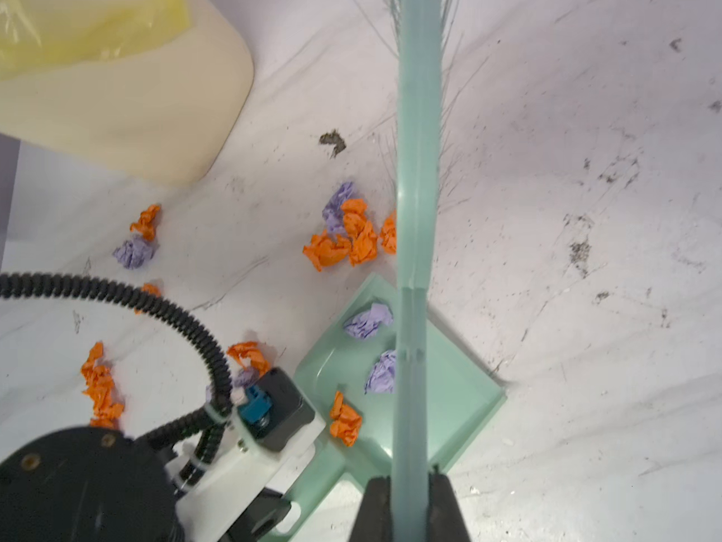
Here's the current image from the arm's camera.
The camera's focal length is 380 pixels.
nearer the camera? pixel (599, 246) or pixel (85, 232)
Format: JSON
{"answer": "pixel (599, 246)"}
Guess how far pixel (4, 418) is from the lens. (Unit: centimetres) Format: JSON
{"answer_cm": 55.6}
Looking at this photo, is pixel (281, 249) or pixel (594, 526) farther from where the picture was taken? Format: JSON
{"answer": "pixel (281, 249)"}
Estimate the distance from the camera to pixel (558, 370). (Unit: centimetres) Format: JSON
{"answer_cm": 27.9}
Looking at this photo, what's the depth of pixel (650, 34) (centimetres)? Format: JSON
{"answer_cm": 28.0}
